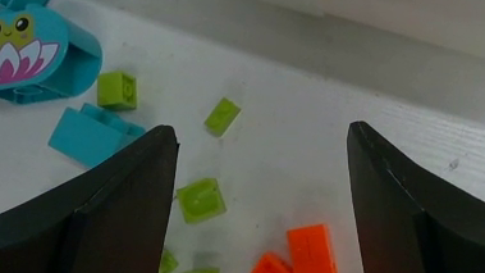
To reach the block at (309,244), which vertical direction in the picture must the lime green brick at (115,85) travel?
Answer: Down
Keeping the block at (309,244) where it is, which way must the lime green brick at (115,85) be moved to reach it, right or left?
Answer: Right
